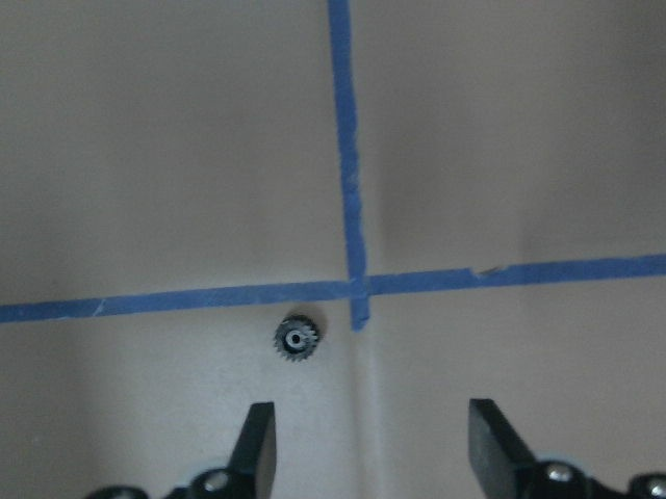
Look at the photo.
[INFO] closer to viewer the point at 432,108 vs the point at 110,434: the point at 432,108
